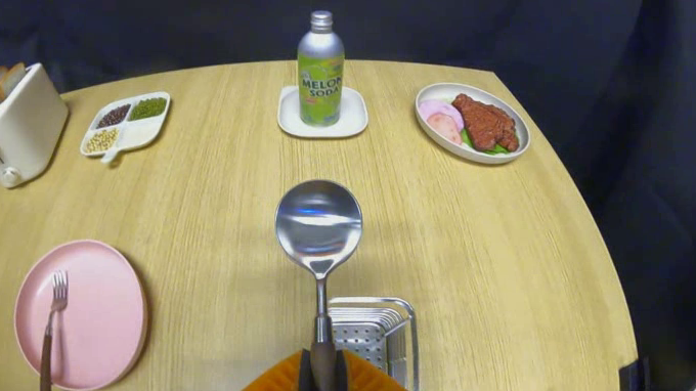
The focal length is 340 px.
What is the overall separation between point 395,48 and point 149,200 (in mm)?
604

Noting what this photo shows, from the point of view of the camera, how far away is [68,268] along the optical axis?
0.981 feet

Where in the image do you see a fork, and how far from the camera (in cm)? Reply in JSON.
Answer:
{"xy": [51, 333], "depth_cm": 24.2}

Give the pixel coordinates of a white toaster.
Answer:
(16,125)

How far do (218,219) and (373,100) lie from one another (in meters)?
0.341

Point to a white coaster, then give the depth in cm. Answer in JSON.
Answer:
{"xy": [354, 118], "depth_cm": 50.8}

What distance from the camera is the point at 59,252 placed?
0.292m

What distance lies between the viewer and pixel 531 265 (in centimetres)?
35.4

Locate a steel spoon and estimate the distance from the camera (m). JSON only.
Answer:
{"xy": [318, 230], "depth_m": 0.157}

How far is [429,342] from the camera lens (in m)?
0.293

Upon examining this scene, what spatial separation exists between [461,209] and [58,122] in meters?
0.752

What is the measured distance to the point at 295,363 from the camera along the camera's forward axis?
4.69 inches

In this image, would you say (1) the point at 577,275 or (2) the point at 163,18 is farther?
(2) the point at 163,18

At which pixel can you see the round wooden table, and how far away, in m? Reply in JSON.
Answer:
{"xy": [479, 266], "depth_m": 0.352}

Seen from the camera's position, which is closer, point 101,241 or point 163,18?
point 101,241

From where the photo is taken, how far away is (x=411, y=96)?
0.569 m

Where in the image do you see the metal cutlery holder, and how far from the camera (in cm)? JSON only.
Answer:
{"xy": [382, 333], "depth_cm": 29.6}

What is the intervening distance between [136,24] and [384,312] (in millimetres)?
832

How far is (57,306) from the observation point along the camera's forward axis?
0.265m

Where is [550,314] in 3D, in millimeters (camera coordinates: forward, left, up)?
(312, -236, -150)

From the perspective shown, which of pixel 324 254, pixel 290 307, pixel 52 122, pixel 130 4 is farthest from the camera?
pixel 130 4

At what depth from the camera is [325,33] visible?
1.219ft

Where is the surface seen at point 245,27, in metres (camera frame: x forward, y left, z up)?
(0.619, 0.213, 0.425)
